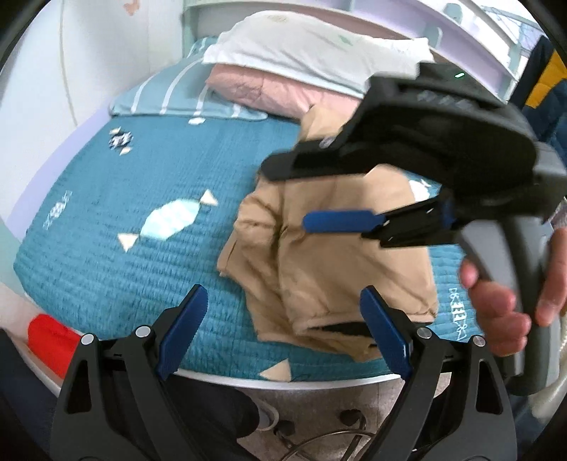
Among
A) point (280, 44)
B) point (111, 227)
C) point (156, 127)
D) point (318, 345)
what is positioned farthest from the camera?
point (156, 127)

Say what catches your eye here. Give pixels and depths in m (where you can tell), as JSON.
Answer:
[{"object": "tan jacket", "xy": [329, 255]}, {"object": "floor", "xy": [319, 439]}, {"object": "white pillow", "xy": [312, 42]}, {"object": "teal quilted bed cover", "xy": [124, 184], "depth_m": 0.338}, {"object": "pink folded blanket", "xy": [262, 89], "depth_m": 0.456}]

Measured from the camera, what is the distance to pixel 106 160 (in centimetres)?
37.2

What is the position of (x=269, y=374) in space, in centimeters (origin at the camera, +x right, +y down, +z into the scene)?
(-1.6, 16.7, 21.2)

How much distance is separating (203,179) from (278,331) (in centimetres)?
28.4

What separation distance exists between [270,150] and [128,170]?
1.019 ft

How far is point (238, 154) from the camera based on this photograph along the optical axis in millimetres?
424

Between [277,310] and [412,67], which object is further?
[412,67]

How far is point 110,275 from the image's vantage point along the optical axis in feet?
0.803

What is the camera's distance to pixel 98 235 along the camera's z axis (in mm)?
275

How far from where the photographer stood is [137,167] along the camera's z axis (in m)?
0.370

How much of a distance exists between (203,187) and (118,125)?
427mm

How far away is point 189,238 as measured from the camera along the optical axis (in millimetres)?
293

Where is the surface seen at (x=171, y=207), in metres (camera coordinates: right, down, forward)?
(-0.181, -0.036, 0.321)

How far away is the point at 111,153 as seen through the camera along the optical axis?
0.386m

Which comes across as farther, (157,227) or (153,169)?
(153,169)

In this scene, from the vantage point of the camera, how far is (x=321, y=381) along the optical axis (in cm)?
21.8

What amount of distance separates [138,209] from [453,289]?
0.583 meters
